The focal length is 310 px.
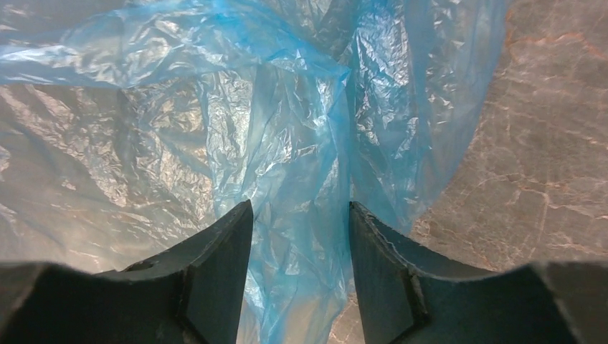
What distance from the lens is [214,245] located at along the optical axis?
0.09 metres

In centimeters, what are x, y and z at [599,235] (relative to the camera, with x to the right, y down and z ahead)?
(18.2, 3.8, 18.9)

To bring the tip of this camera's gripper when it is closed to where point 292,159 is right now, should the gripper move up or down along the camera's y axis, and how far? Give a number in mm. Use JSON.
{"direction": "up", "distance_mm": 26}

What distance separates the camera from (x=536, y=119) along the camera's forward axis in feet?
0.63

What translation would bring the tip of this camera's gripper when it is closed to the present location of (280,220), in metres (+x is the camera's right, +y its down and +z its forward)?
(-0.013, 0.014, 0.052)

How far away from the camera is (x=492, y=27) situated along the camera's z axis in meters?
0.19

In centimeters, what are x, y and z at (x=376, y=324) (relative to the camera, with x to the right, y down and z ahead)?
(2.1, 4.4, 8.9)

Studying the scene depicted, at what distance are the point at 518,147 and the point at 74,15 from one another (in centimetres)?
34.2

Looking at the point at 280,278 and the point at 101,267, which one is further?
the point at 101,267

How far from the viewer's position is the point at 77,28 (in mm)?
247

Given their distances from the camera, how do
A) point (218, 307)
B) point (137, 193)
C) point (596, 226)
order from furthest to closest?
point (137, 193), point (596, 226), point (218, 307)

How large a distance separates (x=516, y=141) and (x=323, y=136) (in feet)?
0.40

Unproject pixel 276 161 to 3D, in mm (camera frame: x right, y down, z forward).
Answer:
(-17, -8, 208)

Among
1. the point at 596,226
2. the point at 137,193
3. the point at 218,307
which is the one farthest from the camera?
the point at 137,193

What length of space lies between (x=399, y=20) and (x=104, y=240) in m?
0.28

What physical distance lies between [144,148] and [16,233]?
15.4 cm

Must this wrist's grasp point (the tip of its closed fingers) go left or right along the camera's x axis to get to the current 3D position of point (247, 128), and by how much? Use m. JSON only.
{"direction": "left", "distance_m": 0.038}

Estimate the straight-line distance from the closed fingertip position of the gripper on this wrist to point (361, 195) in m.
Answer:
0.07

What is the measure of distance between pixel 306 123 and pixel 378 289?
137 mm

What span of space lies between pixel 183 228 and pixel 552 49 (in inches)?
10.98

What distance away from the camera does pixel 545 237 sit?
0.638ft

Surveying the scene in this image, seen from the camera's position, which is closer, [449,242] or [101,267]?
[449,242]

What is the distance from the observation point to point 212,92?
227mm

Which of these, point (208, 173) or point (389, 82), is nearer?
point (389, 82)

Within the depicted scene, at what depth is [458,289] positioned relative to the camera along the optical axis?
4.4 centimetres

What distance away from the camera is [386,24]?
7.83 inches

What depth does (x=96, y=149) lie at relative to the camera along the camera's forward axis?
25.4cm
